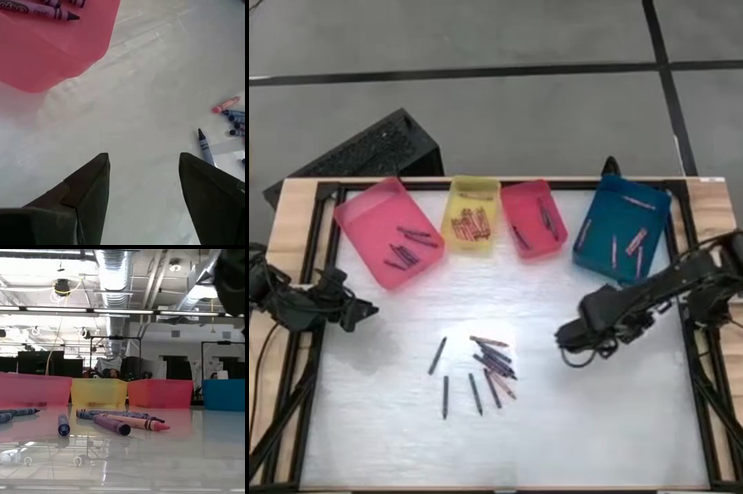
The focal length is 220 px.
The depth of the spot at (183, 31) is 33.0 cm.
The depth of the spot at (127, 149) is 20.1 cm.
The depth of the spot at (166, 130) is 24.0 cm.
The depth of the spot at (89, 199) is 6.9 cm.
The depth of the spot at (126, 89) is 22.1 cm.
